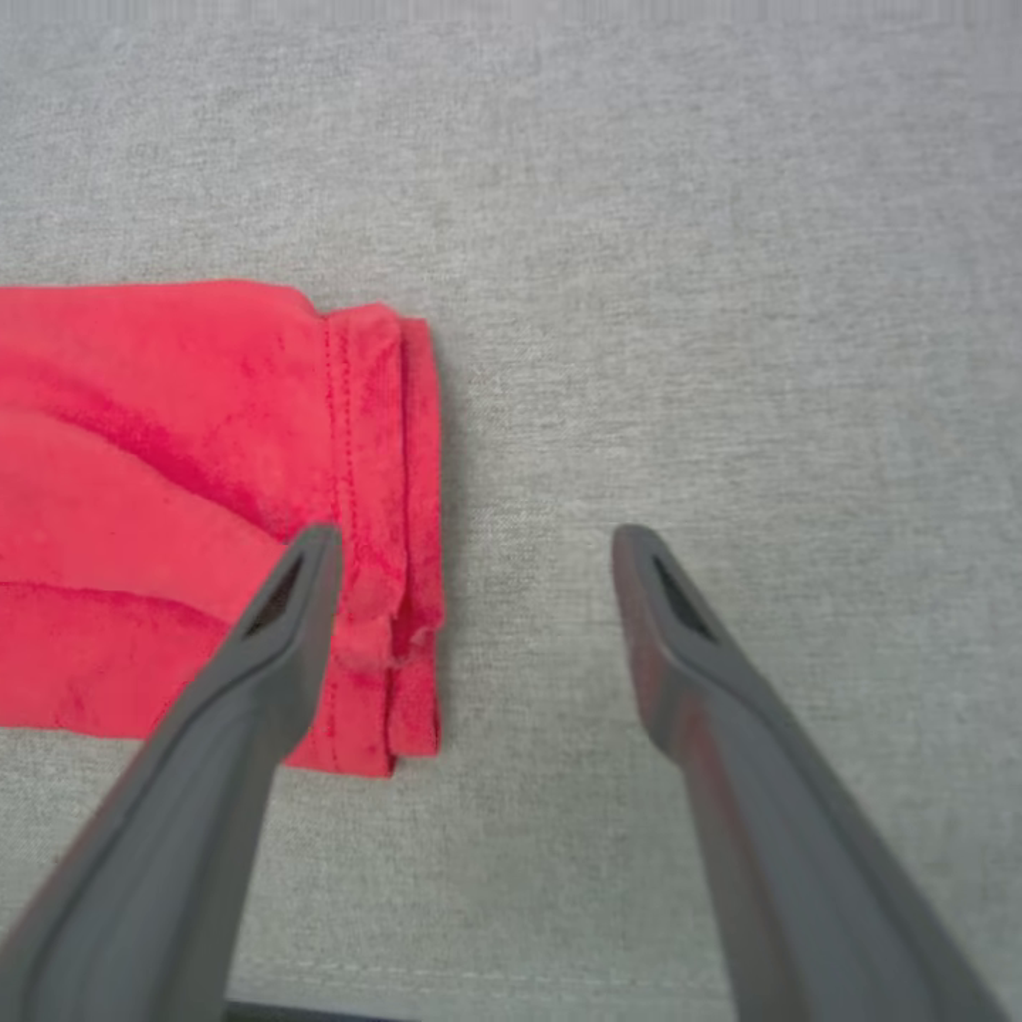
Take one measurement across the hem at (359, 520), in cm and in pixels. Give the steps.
Physical size ≈ 11.7 cm
Endpoints: (339, 770), (377, 305)
Apparent size = √((377 - 339)² + (770 - 305)²) = 467 px
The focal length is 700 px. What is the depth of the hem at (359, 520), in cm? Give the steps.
Distance = focal length · physical size / apparent size = 700 · 11.7 / 467 = 17.5 cm
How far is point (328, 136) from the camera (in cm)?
22.4
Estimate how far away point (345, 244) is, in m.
0.211
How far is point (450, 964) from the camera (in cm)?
17.2
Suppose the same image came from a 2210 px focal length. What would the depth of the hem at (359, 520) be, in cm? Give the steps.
Distance = focal length · physical size / apparent size = 2210 · 11.7 / 467 = 55.4 cm
